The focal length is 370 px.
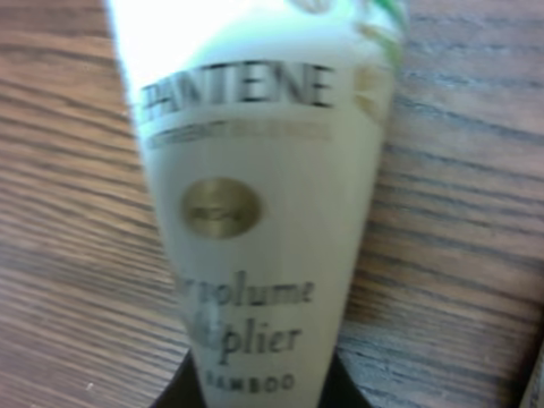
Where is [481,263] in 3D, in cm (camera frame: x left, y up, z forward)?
(-5.6, -1.6, 9.9)

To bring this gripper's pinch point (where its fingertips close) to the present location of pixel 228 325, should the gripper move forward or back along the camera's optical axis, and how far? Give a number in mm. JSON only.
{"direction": "back", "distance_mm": 35}

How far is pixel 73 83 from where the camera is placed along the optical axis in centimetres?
11.3

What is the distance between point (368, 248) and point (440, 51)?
5.4 centimetres

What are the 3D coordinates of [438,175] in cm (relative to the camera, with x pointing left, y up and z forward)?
(-4.4, 0.8, 9.8)

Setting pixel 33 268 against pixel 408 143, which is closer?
pixel 408 143

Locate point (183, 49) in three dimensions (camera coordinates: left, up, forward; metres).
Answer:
(0.014, 0.024, 0.058)

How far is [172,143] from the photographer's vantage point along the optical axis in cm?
6.0

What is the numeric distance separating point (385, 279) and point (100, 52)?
0.108m

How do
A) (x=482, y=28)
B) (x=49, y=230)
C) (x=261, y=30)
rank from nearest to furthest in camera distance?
(x=261, y=30)
(x=482, y=28)
(x=49, y=230)

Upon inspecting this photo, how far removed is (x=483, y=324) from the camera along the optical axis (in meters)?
0.102

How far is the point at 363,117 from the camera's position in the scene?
0.063m

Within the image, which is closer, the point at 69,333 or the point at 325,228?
the point at 325,228

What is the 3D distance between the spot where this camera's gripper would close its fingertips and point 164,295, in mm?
40

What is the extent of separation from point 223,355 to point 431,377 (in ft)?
0.246

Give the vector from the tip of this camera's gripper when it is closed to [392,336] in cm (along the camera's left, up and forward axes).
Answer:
(-3.8, -0.4, 1.2)

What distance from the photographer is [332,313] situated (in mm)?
66

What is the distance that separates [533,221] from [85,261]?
0.439 feet

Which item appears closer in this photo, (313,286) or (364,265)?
(313,286)

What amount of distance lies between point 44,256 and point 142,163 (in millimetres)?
51

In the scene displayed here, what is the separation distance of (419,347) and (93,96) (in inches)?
4.85

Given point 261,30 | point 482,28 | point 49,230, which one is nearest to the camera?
point 261,30

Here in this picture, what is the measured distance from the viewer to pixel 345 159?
62mm

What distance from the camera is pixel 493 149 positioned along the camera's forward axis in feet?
0.310

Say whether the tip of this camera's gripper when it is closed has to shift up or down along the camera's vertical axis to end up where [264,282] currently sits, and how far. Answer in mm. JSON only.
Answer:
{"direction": "up", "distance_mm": 22}

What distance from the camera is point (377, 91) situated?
0.064m

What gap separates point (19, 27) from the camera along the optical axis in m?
0.113
